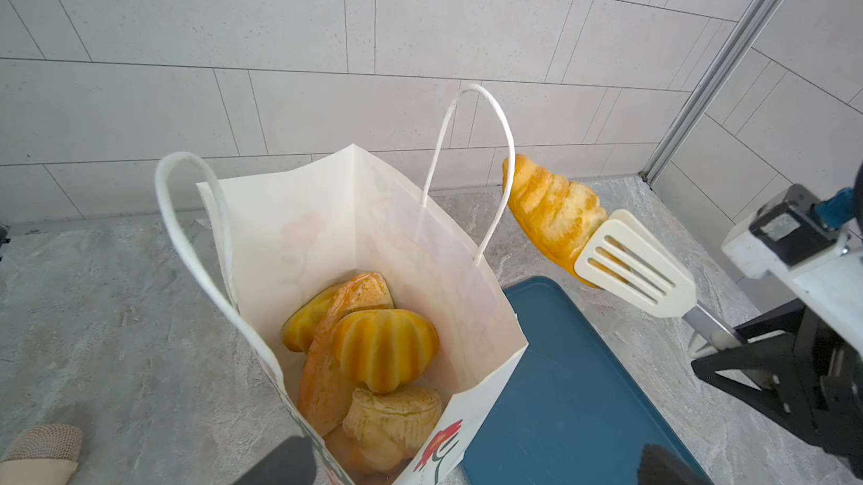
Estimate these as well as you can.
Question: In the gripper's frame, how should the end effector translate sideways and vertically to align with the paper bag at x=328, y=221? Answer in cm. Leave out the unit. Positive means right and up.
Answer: (-12.7, -2.9)

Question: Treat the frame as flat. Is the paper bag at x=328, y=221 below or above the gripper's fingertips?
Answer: above

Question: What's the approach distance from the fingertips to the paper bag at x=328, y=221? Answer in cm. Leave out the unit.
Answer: 22.7

